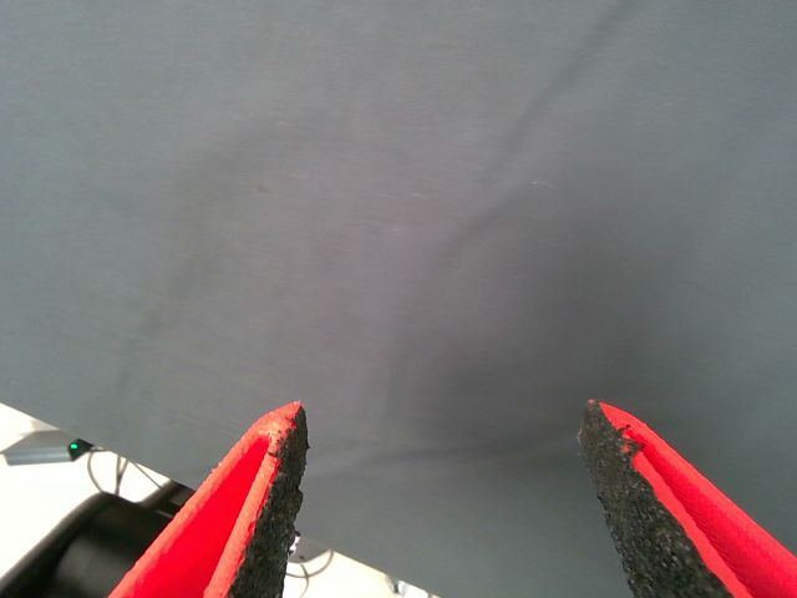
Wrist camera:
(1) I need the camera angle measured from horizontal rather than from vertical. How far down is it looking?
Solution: around 73°
